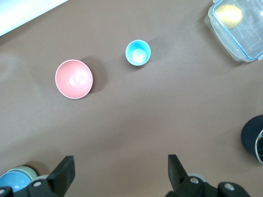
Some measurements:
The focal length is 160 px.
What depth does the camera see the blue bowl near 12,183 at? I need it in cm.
63.8 cm

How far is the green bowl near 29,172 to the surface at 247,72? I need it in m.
0.887 m

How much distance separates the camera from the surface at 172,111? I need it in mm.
574 mm

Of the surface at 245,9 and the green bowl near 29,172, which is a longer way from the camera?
The green bowl near 29,172

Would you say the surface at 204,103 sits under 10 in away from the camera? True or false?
False

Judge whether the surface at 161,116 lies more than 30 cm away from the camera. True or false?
True

